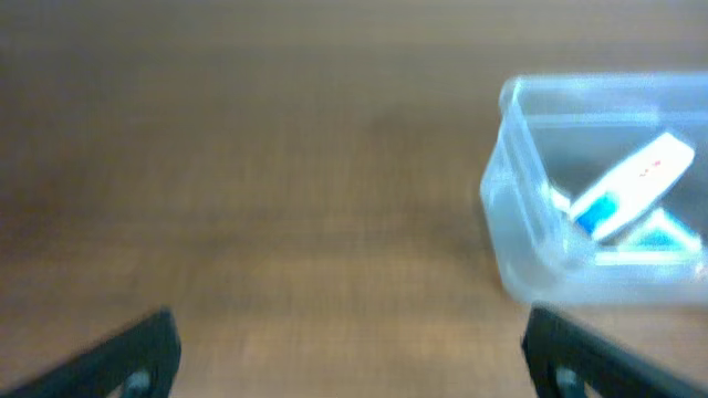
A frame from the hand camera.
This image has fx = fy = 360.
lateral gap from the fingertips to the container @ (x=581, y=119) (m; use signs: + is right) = +0.17
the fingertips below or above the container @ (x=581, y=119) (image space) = below
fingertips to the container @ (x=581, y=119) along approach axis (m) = 0.19
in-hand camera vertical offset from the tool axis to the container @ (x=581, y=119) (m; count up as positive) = +0.01
